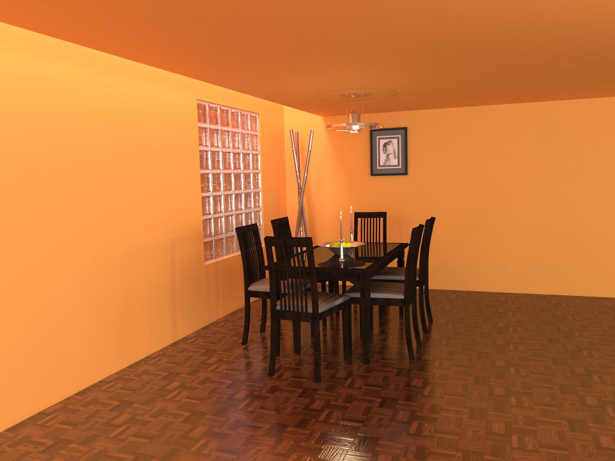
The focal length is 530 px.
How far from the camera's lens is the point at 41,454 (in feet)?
7.28

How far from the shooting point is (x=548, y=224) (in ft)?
15.6

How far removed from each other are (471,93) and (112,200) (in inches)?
107

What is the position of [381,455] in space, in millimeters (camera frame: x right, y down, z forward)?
(298, 903, 2138)

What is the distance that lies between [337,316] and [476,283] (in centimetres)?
156

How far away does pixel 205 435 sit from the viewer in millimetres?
2345

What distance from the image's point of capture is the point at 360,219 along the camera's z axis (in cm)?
534

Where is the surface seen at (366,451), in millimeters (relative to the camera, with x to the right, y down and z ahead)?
(239, 901, 2174)

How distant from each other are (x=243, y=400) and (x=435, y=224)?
2983 mm

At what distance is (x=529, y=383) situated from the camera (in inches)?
111

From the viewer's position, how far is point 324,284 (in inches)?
156

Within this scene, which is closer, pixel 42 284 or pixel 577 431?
pixel 577 431

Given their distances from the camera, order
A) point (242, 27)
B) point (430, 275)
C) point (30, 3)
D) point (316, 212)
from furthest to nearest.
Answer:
point (316, 212)
point (430, 275)
point (242, 27)
point (30, 3)

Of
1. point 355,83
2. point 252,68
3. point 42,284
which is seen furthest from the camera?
point 355,83

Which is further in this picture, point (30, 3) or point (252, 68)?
point (252, 68)

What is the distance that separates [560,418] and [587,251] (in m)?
2.68

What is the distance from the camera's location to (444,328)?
12.7ft

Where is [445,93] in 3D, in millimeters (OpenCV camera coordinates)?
(1036, -1032, 4003)

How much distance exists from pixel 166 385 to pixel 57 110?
156 cm

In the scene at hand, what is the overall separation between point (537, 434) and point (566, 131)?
10.4 ft

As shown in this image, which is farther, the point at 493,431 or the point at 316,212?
the point at 316,212

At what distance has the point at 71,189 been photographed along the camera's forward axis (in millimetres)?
2814

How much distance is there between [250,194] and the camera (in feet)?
15.9
